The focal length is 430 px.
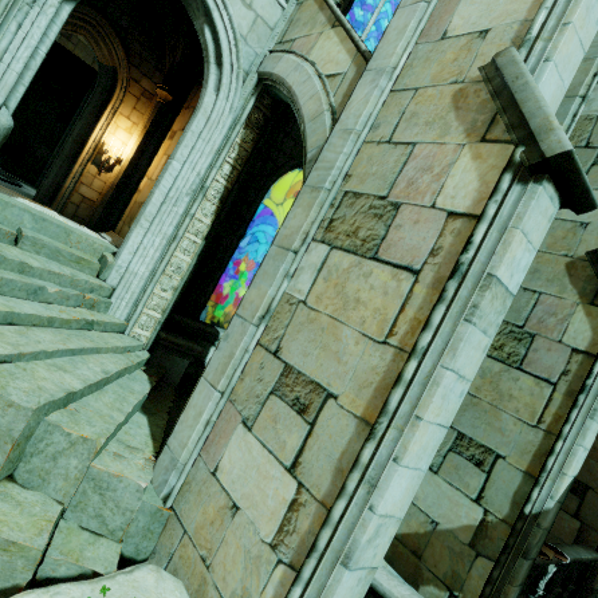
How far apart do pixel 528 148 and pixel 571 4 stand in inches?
63.9

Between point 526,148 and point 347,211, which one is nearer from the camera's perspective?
point 526,148

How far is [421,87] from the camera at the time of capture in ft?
15.2

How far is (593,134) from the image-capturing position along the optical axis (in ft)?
24.9

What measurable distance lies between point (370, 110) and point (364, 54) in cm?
113

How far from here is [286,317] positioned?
4759mm

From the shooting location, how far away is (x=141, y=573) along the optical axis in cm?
415

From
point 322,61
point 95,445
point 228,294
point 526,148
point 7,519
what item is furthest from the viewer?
point 228,294

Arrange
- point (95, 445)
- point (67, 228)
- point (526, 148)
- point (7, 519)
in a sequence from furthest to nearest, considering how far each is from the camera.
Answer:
point (67, 228) > point (95, 445) > point (7, 519) > point (526, 148)

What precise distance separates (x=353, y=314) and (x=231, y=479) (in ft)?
6.84

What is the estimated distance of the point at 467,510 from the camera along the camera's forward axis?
22.6ft

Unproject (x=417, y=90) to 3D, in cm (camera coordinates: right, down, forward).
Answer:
(129, -231, 466)

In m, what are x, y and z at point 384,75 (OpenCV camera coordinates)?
(1.00, -2.68, 5.02)

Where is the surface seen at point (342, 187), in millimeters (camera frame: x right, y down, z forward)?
(488, -1308, 4913)

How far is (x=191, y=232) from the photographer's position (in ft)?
25.2

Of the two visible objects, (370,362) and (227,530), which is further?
(227,530)

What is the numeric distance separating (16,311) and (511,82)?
5.94 m

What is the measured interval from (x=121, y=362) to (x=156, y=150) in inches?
302

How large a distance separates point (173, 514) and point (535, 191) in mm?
4803

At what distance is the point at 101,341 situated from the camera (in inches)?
256

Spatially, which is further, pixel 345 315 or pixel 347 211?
pixel 347 211

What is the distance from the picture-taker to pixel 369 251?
4300mm

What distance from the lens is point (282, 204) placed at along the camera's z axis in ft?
42.9
